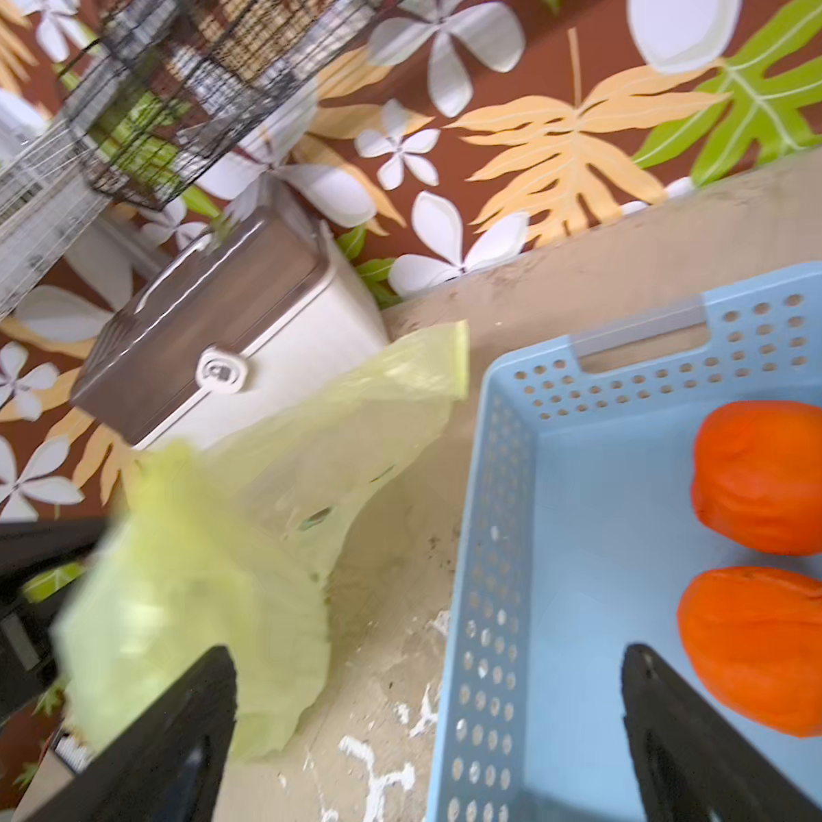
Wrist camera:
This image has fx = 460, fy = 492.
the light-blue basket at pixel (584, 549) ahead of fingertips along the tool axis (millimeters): 181
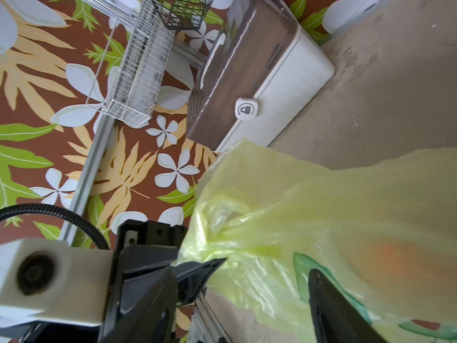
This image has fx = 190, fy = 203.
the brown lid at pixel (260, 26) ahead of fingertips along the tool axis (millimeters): 325
